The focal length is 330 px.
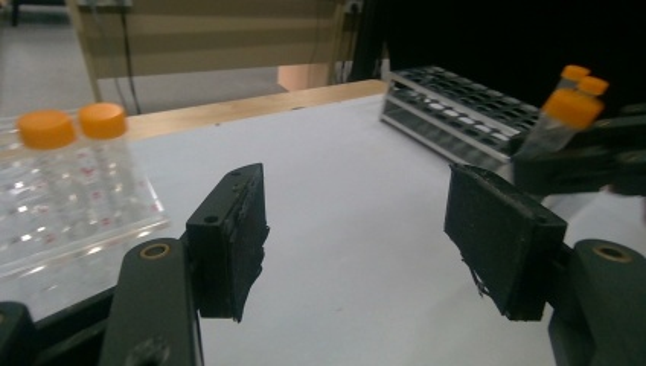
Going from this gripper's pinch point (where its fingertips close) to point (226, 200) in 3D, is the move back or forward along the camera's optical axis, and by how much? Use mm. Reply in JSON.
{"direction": "back", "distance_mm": 32}

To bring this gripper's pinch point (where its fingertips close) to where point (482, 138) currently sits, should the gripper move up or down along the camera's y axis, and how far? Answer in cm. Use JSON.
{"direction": "up", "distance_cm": 5.5}

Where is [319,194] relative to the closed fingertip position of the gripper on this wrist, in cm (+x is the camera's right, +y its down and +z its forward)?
(-1.3, 0.9, 22.1)

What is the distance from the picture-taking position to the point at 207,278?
0.238 ft

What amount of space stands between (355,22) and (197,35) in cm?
82.6

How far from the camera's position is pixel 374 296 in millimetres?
244

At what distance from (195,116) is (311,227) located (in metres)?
0.277

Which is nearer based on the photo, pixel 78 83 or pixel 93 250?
pixel 93 250

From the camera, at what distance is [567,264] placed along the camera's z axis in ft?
0.219

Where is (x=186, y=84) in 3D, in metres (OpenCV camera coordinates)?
(-0.897, -0.649, 2.176)

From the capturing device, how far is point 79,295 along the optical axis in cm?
18.0

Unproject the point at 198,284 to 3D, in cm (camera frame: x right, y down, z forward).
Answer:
(-2.7, 2.2, 7.3)

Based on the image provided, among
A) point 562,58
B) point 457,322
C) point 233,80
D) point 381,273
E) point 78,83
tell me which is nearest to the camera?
point 457,322

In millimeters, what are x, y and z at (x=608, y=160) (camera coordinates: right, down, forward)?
(135, -11, 155)

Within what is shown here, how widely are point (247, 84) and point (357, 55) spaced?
102.5cm

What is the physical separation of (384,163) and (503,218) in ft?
1.054

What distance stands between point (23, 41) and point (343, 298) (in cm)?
323.2

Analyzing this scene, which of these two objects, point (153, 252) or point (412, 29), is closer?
point (153, 252)

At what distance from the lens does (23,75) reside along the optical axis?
1.934 m

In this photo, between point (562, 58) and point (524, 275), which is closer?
point (524, 275)

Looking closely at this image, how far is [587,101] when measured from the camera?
0.155 meters

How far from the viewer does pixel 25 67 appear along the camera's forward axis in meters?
2.026

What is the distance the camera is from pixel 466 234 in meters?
0.092

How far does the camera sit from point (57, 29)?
2.682 meters

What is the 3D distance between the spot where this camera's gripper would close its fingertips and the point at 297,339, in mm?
141

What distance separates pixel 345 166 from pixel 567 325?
12.53 inches

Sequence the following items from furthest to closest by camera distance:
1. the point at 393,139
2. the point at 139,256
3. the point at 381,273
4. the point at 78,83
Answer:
the point at 78,83, the point at 393,139, the point at 381,273, the point at 139,256
